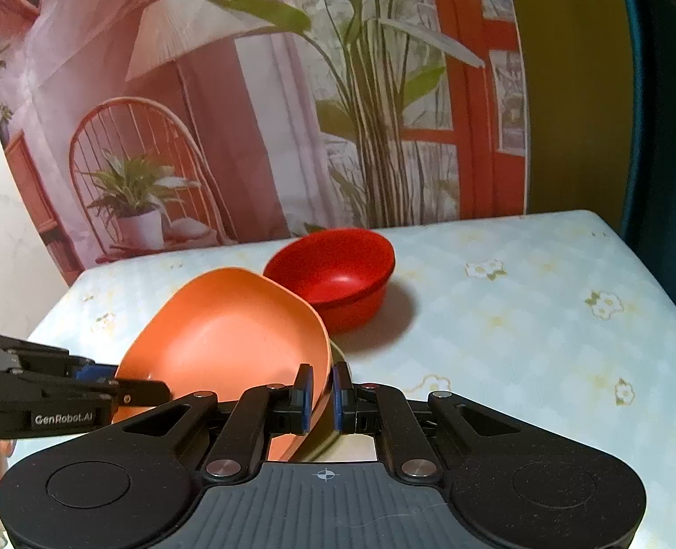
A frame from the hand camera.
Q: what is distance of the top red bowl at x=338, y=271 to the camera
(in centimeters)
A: That's 35.6 cm.
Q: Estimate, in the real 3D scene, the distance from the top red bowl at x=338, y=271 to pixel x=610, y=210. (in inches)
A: About 18.5 in apart.
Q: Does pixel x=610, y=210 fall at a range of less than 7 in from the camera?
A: no
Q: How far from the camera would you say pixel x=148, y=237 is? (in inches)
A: I'd estimate 25.2 in.
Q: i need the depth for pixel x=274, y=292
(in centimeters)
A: Its depth is about 18.7 cm.
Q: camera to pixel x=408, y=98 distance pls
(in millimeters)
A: That's 410 mm.
